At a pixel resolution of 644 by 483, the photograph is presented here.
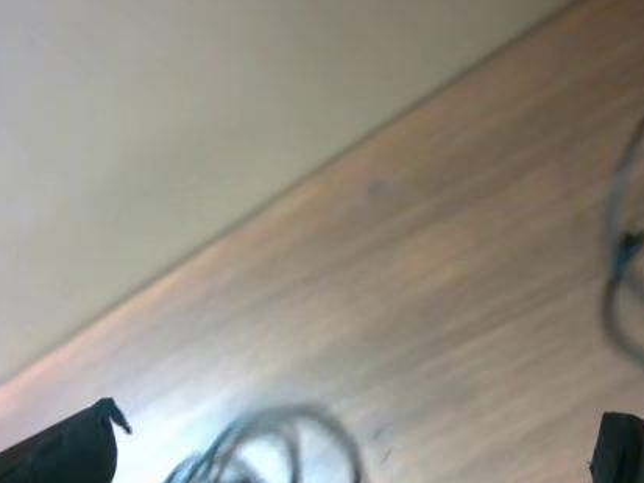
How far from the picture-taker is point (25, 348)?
0.652m

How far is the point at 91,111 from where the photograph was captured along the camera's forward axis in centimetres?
41.9

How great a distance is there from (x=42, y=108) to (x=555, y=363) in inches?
17.76

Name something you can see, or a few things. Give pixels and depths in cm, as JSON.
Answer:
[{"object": "pale wall", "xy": [103, 130], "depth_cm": 43.8}]

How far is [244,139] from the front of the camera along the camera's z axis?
1.657 ft

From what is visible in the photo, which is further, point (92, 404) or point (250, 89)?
point (92, 404)

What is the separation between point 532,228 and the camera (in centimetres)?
44.4

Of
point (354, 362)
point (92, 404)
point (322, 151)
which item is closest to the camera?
point (354, 362)

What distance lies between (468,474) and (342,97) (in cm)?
36.3

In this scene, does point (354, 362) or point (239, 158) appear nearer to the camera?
point (354, 362)

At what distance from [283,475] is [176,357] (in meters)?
0.184

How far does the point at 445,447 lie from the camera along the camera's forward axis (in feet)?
1.360

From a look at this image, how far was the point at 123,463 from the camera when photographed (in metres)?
0.557

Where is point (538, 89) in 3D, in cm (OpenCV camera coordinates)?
(21.5, -15.1, 48.6)

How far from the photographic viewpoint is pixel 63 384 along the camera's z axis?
0.638m

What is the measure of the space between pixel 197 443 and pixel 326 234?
25.3cm

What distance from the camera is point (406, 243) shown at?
49.5 centimetres

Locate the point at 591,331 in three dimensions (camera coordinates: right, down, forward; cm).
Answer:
(22.0, 7.3, 39.3)
